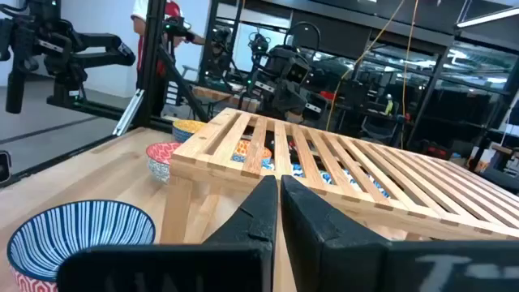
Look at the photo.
Q: In gripper-forward terms, how far away is the blue-patterned bowl at pixel (82, 224) from the tips, in millimeters? A rough figure will do. Leave out the unit.
A: 148
Q: My fingers vs the blue-patterned bowl at pixel (82, 224): how far apart, left to right, in millimeters? A rough figure will do. Leave out the unit. Positive means right.
A: -208
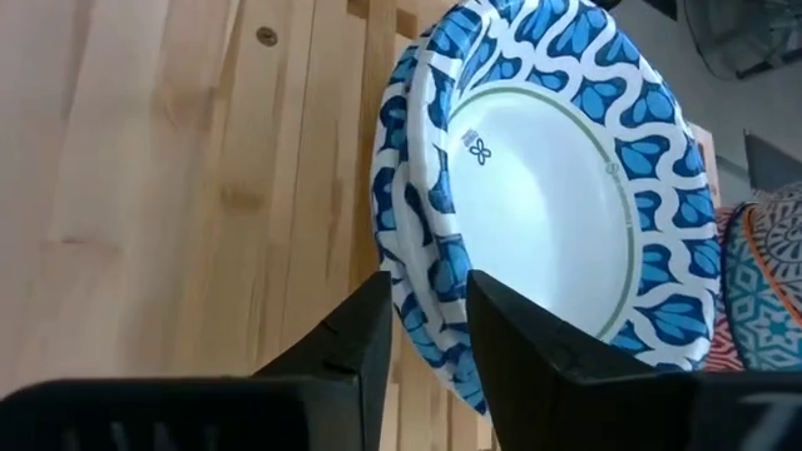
Q: In gripper-forward terms, how far away is the blue-patterned bowl at pixel (508, 50) from the tips, in millimeters? A rough figure will do. Leave out the unit.
A: 101
Q: My fingers vs the blue-patterned bowl at pixel (508, 50): how far apart, left to right, in millimeters? A rough figure will do. Leave out the unit. Count right as positive.
A: 38
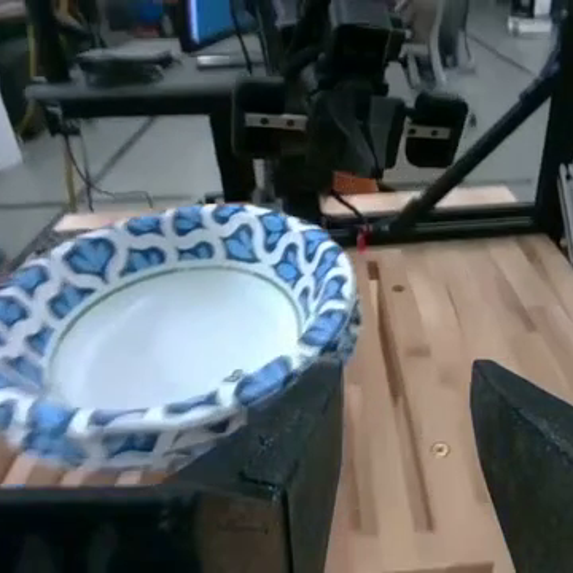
Q: In gripper-forward terms, how far away is the blue-patterned bowl at pixel (150, 328) from the tips, in millimeters? A rough figure will do. Leave out the unit.
A: 179
Q: My fingers vs the blue-patterned bowl at pixel (150, 328): how far apart, left to right, in millimeters? A rough figure will do. Leave out the unit. Count right as positive.
A: -134
